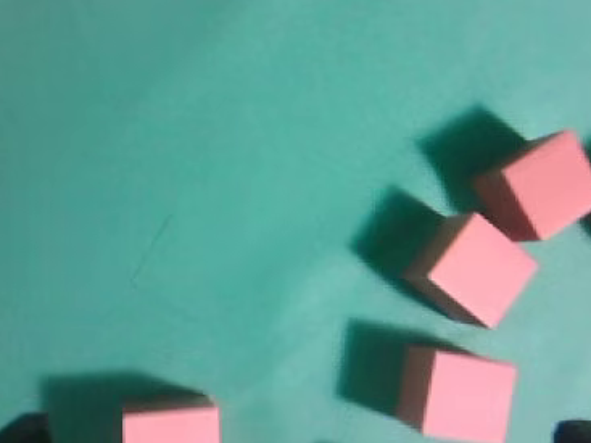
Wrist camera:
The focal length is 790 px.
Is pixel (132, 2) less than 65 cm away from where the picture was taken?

Yes.

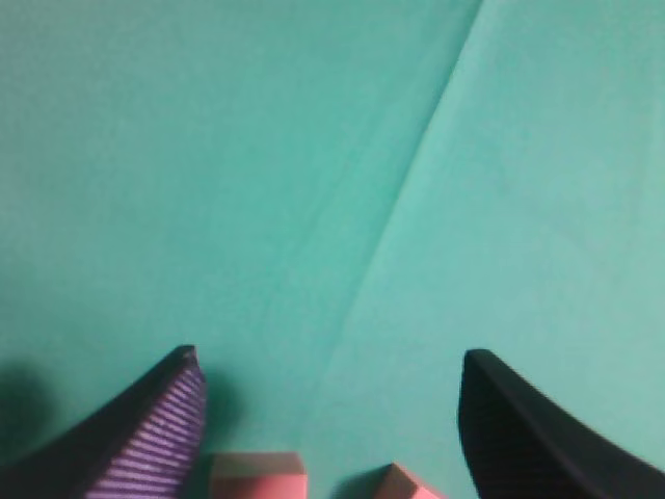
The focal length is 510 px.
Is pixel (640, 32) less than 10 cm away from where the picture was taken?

No.

